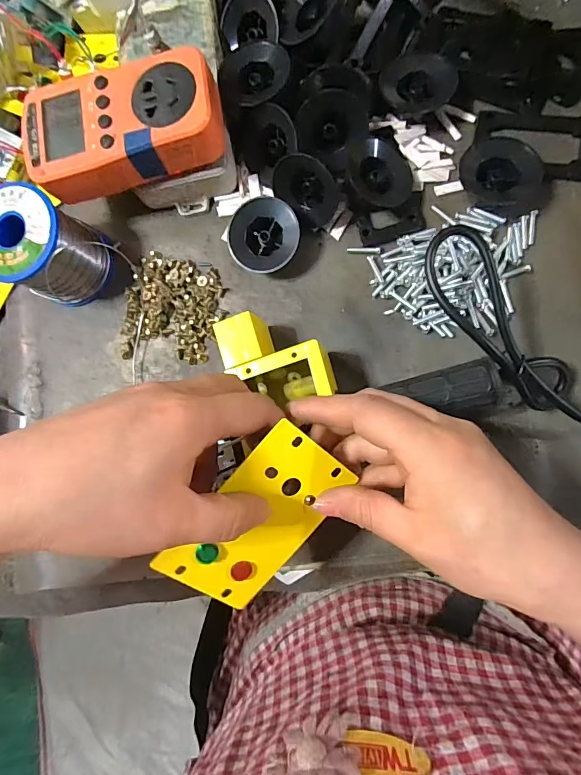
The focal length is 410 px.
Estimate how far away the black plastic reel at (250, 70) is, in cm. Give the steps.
Edge pixels: (219, 74), (290, 74)
Physical size ~ 4.8 cm
Size in pixels = 290 - 219 = 71 px
Distance = focal length * physical size / size in pixels = 410 * 4.8 / 71 = 27.7 cm
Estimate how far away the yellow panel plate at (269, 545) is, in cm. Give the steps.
Edge pixels: (320, 446), (191, 589)
Physical size ~ 9.6 cm
Size in pixels = sqrt((320 - 191)**2 + (589 - 446)**2) = 193 px
Distance = focal length * physical size / size in pixels = 410 * 9.6 / 193 = 20.4 cm
